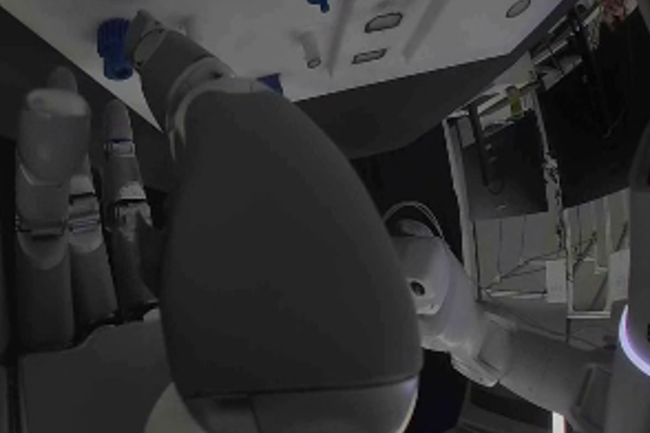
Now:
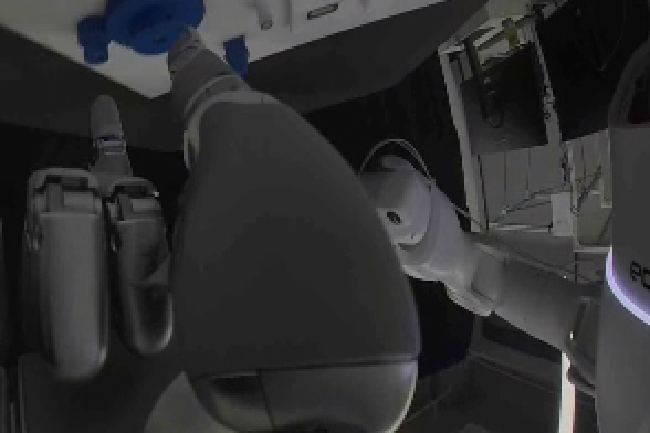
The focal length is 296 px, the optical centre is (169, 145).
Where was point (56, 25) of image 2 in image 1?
[74, 23]
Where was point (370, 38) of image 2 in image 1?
[400, 94]
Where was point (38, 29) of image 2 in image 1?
[52, 24]
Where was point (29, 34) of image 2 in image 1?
[40, 29]
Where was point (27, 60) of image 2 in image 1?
[33, 63]
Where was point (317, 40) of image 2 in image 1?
[350, 90]
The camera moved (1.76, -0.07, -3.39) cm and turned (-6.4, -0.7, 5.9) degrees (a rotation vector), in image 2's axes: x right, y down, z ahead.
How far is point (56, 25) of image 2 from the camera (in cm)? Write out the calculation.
Same point in image 1: (74, 23)
Lens distortion: too large to triangulate
Depth by eye ~ 17.0 cm
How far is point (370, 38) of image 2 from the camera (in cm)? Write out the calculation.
Same point in image 1: (400, 94)
Lens distortion: too large to triangulate
Depth by eye ~ 29.0 cm
